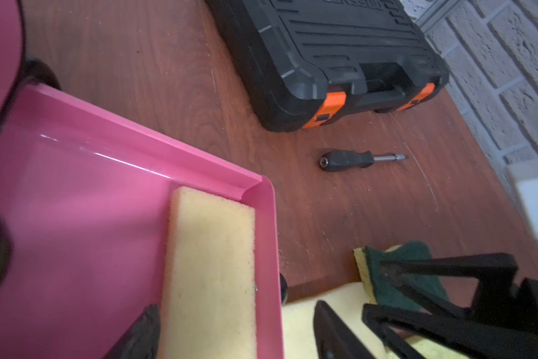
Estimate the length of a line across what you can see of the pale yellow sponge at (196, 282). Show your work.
Real size ≈ 6.8 cm
Endpoints: (164, 282), (254, 282)
Size in pixels = 254 - 164 = 90 px
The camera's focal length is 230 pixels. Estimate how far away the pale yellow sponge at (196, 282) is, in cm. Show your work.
Depth = focal length × real size / size in pixels = 230 × 6.8 / 90 = 17.4 cm
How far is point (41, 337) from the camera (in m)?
0.134
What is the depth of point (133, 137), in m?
0.161
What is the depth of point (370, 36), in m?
0.326
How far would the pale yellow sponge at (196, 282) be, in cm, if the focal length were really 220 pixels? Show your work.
Depth = focal length × real size / size in pixels = 220 × 6.8 / 90 = 16.6 cm
